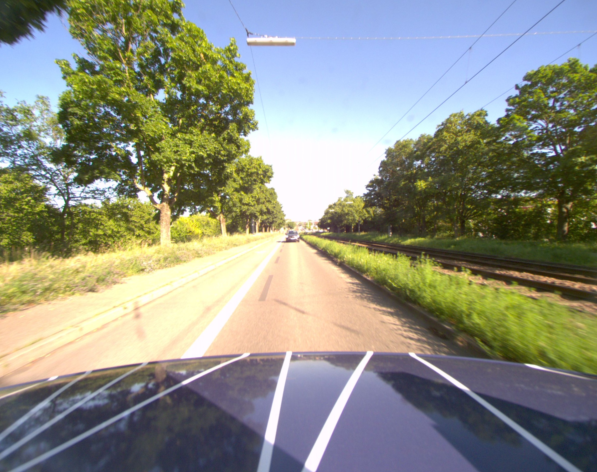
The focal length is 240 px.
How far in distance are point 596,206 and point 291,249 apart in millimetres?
30971

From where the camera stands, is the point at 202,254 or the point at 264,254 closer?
the point at 202,254

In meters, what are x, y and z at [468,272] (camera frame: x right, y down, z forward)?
(5.71, 1.22, 8.33)

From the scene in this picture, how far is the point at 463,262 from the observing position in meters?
10.8

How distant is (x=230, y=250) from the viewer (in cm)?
1871

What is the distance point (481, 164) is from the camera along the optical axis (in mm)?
26972

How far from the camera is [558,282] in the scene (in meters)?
7.06

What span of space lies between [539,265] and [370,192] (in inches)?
1252

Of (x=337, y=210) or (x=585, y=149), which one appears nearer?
(x=585, y=149)

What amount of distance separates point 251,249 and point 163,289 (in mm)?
13794

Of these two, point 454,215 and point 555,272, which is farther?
point 454,215

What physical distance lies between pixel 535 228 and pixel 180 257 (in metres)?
34.1

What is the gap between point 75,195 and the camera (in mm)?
12598

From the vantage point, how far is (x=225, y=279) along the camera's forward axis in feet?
27.8

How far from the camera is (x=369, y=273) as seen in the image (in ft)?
23.7

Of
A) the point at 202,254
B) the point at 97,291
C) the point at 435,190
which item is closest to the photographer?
the point at 97,291

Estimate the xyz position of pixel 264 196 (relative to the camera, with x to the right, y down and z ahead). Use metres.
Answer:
(-4.86, -5.58, 33.67)

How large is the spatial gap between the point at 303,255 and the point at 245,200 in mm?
11178

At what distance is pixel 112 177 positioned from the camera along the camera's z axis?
10177 mm

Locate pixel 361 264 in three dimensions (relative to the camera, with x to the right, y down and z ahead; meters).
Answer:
(2.03, 0.94, 7.97)

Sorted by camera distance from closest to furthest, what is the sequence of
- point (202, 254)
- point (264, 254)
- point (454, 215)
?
point (202, 254), point (264, 254), point (454, 215)

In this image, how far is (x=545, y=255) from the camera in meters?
10.5

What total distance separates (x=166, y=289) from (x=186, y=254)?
18.5 ft
